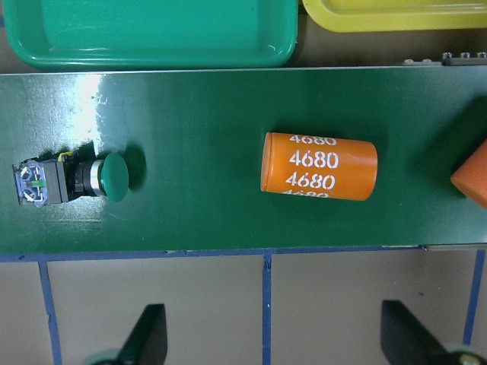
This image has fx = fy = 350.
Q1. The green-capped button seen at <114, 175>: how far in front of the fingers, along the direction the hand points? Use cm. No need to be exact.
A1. 12

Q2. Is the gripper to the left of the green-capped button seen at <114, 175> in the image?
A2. no

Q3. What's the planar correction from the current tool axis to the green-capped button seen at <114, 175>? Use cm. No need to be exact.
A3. 11 left and 5 up

